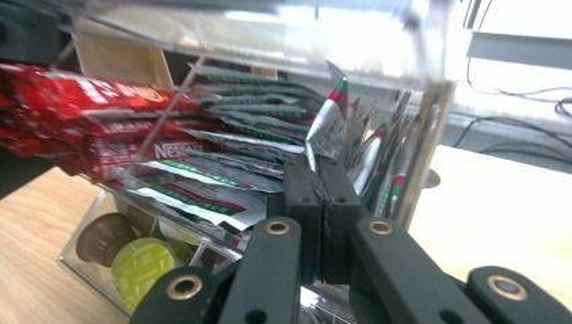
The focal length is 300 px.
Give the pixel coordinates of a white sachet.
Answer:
(328, 125)

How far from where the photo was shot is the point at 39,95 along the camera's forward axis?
0.445 feet

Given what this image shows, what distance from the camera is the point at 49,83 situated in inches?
5.14

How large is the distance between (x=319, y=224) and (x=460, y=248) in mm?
324

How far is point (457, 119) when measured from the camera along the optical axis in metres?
1.620

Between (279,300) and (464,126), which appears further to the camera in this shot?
(464,126)

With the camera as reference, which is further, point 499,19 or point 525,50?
point 499,19

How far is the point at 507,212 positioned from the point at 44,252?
58.2 centimetres

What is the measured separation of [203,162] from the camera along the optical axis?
0.550 feet

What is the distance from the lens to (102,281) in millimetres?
247

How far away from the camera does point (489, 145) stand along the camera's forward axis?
1.453 metres

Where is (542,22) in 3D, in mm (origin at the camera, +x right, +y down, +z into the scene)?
(1320, -718, 1511)

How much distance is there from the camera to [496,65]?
78.62 inches

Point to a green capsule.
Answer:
[141,265]

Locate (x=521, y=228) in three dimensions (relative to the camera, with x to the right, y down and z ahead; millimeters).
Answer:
(278, 79, 346)

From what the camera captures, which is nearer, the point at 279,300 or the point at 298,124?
the point at 279,300

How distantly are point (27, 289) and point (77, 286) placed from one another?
0.187 feet

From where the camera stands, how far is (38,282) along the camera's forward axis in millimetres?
335

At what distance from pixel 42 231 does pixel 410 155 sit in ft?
1.555
